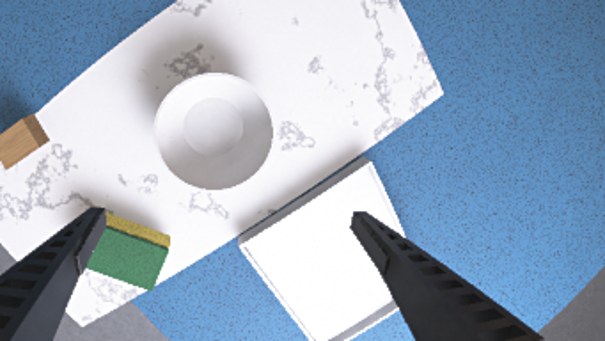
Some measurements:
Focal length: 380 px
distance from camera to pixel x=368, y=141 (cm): 41.9
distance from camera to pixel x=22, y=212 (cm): 33.5
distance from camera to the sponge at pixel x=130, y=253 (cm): 35.0
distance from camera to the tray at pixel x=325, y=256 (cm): 44.9
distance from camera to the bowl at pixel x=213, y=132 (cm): 36.5
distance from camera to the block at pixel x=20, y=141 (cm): 28.8
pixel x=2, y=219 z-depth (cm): 33.0
